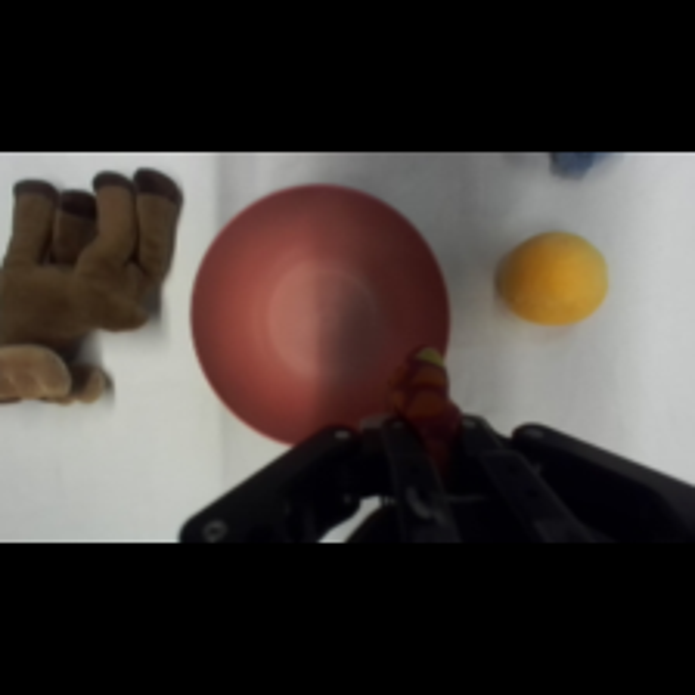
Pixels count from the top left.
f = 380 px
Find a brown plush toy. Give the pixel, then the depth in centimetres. (79, 286), 26.8 cm
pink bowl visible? Yes.
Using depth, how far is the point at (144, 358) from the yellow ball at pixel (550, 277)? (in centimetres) 32.4
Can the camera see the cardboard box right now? No.
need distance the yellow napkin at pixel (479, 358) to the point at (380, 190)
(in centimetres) Not in frame.
